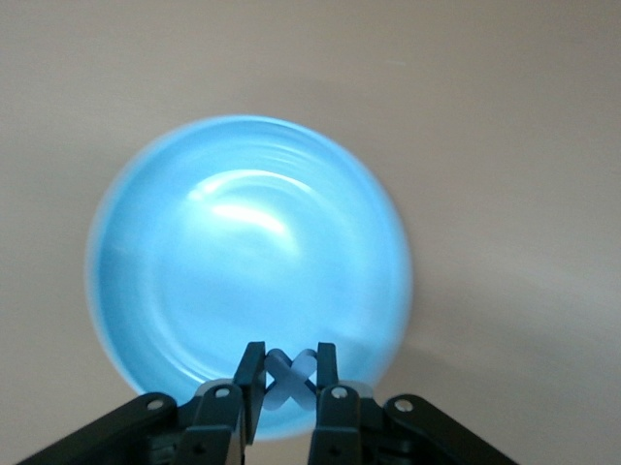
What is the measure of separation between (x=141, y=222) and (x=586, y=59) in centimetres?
30.8

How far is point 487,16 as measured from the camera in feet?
0.798

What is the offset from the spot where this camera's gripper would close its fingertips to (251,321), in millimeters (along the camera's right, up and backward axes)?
(-31, 6, -86)

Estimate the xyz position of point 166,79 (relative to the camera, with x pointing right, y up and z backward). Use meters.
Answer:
(-0.104, 0.111, -0.265)

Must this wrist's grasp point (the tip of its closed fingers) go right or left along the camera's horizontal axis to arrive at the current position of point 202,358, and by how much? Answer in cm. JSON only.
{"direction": "left", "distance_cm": 6.5}

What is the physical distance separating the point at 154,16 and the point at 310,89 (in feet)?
0.414

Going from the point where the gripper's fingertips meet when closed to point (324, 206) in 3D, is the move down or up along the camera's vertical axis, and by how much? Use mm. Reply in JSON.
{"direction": "up", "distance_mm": 81}

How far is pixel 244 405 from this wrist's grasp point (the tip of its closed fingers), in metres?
0.043

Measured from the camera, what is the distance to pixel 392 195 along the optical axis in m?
0.247

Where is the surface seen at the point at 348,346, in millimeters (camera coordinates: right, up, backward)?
(22, -69, -235)

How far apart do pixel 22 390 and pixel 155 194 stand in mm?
177

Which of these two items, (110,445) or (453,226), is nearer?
(110,445)

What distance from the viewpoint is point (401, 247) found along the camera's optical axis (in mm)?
246

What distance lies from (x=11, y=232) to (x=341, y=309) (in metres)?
0.248

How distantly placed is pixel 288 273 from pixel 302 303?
0.071ft

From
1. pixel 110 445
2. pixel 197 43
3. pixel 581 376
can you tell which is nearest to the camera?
pixel 110 445

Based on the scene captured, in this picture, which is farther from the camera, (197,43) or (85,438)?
(197,43)

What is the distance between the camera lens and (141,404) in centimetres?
10.9

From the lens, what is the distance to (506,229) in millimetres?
240

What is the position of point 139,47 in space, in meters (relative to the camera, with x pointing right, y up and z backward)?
(-0.125, 0.135, -0.267)

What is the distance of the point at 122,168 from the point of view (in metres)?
0.267

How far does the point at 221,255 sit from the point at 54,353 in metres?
0.145

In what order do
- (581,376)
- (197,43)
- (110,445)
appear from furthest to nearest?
1. (197,43)
2. (581,376)
3. (110,445)

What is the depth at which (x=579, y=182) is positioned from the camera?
236 mm

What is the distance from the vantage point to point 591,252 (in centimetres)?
23.5

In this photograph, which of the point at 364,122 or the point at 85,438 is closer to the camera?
the point at 85,438

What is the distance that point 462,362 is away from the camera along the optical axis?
242mm
